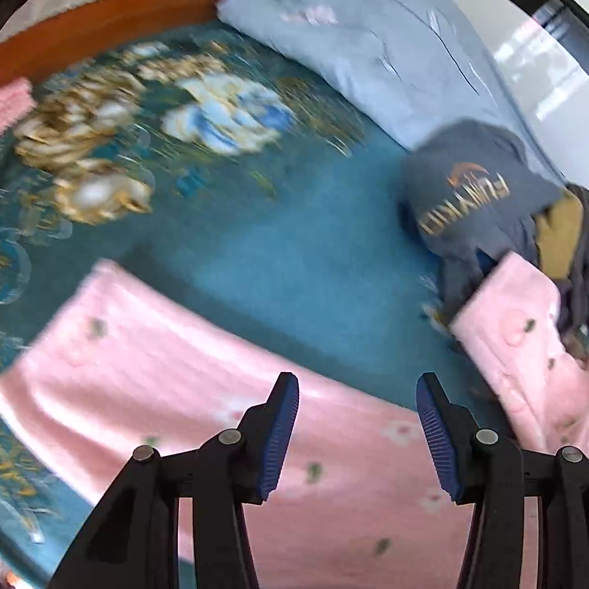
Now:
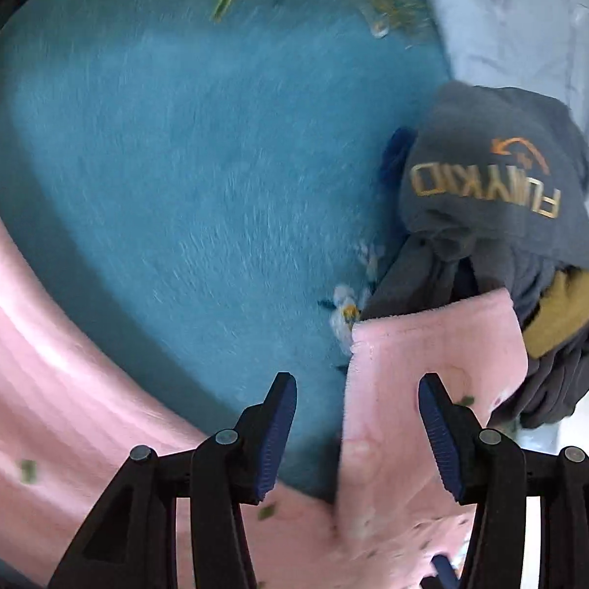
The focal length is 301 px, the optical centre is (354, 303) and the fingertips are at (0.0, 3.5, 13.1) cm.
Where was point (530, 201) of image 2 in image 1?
[489, 196]
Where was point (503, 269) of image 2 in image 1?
[502, 239]
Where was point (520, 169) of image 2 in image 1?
[471, 183]
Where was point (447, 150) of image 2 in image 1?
[430, 202]
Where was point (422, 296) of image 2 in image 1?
[468, 284]
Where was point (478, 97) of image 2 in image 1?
[425, 159]
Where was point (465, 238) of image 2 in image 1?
[469, 240]
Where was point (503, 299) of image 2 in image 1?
[513, 257]
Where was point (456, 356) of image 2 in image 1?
[505, 302]
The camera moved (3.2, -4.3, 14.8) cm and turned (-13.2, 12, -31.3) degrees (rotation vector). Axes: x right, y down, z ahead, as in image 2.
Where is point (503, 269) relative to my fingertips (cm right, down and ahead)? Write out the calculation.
Same point in image 1: (502, 239)
Lens distortion: too large to triangulate
Depth: about 23.5 cm
Right of the camera: about 12.8 cm
Down from the camera: about -2.9 cm
Offset = (right, down, depth) - fingertips = (12.8, -2.9, 23.5) - (0.0, 3.5, 13.1) = (12.8, -6.4, 10.4) cm
Between the fingers? no
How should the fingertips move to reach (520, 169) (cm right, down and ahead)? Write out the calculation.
Same point in image 1: (471, 183)
Lens distortion: noticeable, but triangulation still works here
Without the rotation = (471, 183) rotated by (13.2, -12, 31.3) degrees = (476, 178)
Parallax in x = 476 - 520 = -44 px
Pixels from centre = 476 - 354 = 122 px
Depth = (focal length * move right - pixels from centre * move ahead) / parallax = (301 * 3.2 - 122 * 14.8) / (-44) = (963.2 - 1805.6) / (-44) = -842.4 / (-44) = 19.1 cm
Right of the camera: about 12.8 cm
Down from the camera: about -10.4 cm
Offset = (right, down, depth) - fingertips = (12.8, -10.4, 19.1) - (0.0, 3.5, 13.1) = (12.8, -13.9, 6.0) cm
Between the fingers? no
